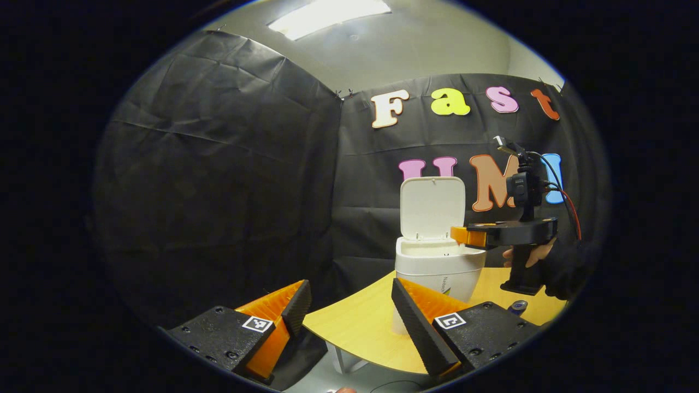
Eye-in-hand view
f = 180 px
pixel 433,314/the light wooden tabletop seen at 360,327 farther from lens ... The light wooden tabletop seen at 360,327
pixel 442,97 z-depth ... 73 cm
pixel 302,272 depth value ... 85 cm
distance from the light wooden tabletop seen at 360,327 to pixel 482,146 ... 98 cm
